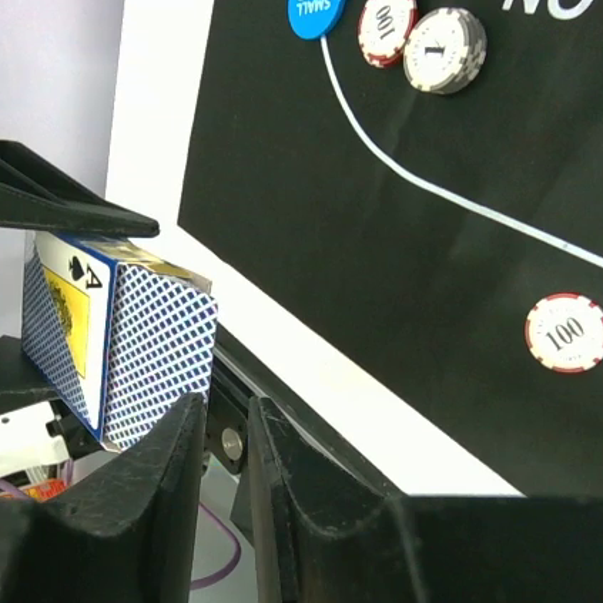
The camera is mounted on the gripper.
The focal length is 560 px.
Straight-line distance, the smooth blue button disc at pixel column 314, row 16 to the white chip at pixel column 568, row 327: 25.6 centimeters.
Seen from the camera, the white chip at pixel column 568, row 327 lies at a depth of 27.4 centimeters.
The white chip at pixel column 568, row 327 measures 4.0 centimeters across.
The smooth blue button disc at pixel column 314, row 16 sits 37.2 centimeters from the camera.
